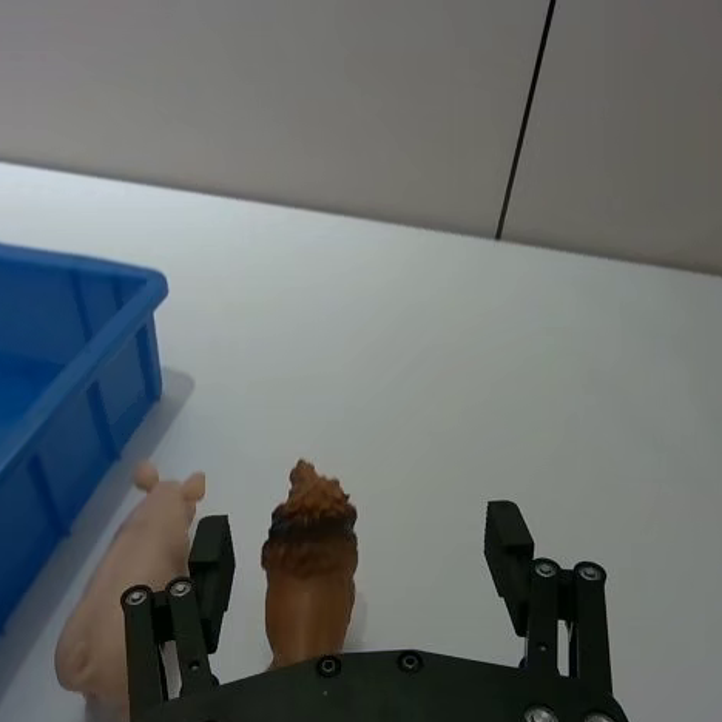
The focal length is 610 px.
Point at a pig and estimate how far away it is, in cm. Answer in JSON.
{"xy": [147, 554], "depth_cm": 20.9}
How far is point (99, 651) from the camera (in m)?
0.18
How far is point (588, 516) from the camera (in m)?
0.30
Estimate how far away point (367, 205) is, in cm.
54.5
